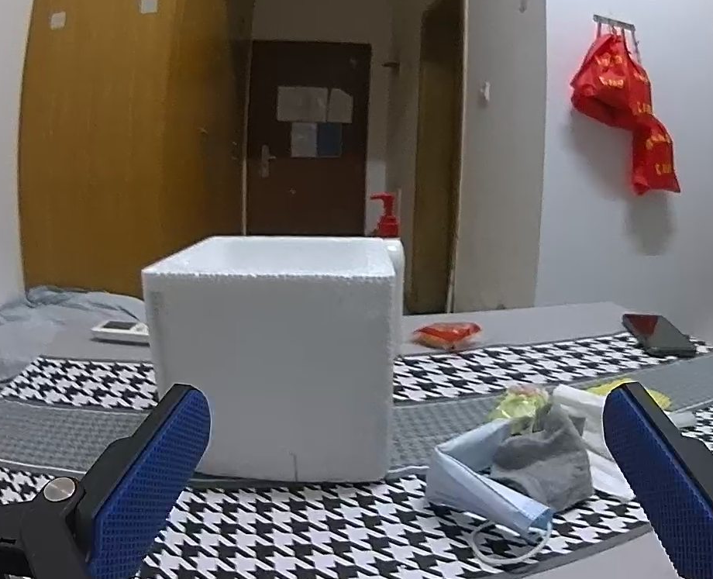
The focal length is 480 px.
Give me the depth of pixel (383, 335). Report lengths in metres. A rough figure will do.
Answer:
~0.31 metres
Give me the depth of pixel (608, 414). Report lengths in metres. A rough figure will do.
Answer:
~0.10 metres
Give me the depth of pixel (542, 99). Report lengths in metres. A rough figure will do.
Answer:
~1.45 metres
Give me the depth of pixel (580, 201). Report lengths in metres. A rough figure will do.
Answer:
~1.53 metres
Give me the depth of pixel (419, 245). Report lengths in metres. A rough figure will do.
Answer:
~3.10 metres
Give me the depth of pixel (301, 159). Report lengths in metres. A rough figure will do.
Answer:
~3.92 metres
